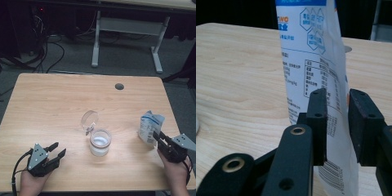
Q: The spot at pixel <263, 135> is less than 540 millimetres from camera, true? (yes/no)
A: yes
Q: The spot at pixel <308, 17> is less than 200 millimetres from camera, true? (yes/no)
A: yes
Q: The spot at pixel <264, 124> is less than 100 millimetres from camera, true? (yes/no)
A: no
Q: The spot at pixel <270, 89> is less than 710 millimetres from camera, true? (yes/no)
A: yes
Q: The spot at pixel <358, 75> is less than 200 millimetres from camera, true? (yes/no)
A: no
